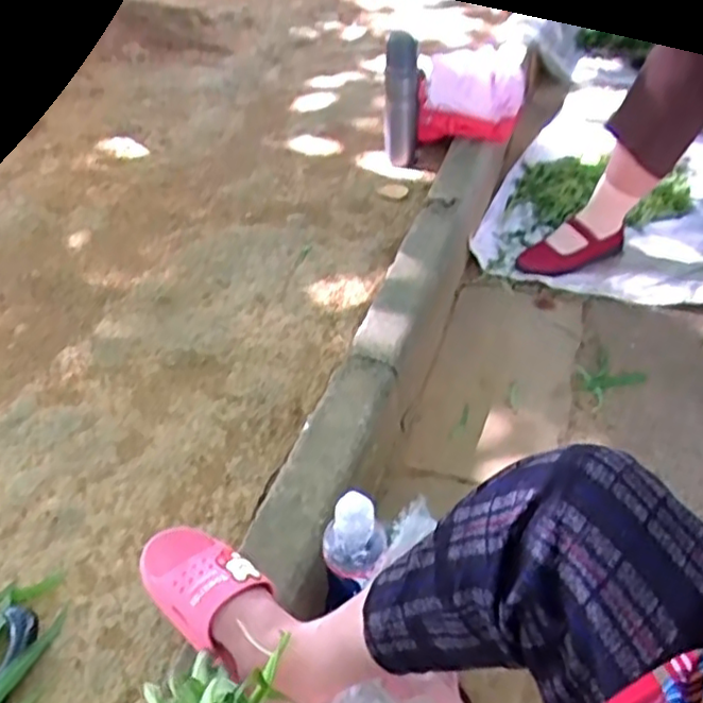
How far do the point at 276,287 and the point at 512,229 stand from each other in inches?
21.70

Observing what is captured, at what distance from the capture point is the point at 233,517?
0.835m

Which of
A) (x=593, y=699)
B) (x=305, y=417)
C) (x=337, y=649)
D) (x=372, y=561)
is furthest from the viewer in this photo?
(x=305, y=417)

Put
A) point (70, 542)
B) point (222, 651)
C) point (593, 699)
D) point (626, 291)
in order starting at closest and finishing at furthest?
point (593, 699) → point (222, 651) → point (70, 542) → point (626, 291)

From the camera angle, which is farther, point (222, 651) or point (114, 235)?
point (114, 235)

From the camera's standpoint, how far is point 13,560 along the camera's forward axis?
81.2 centimetres

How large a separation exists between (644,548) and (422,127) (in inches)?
49.90

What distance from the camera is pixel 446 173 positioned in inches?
52.67

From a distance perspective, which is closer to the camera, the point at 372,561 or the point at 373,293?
the point at 372,561

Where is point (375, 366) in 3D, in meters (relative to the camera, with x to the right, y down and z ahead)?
(0.034, 0.022, 0.973)

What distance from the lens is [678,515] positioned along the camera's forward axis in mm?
379

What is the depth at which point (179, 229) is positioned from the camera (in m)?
1.353

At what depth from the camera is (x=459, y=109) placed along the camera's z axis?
1.493 metres

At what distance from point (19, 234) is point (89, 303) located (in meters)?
0.345

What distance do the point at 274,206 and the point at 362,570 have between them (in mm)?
888

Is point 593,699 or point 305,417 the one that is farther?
point 305,417

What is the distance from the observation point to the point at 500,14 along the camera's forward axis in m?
2.199

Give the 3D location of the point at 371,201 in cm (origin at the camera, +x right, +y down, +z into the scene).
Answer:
(4.0, -30.9, 139.0)

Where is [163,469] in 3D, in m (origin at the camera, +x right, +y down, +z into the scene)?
(-0.250, 0.157, 0.897)

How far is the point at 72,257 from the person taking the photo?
131.2cm

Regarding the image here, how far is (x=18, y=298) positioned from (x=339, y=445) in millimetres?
722

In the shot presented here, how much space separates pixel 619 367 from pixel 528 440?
0.254m

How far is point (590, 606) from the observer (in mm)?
362
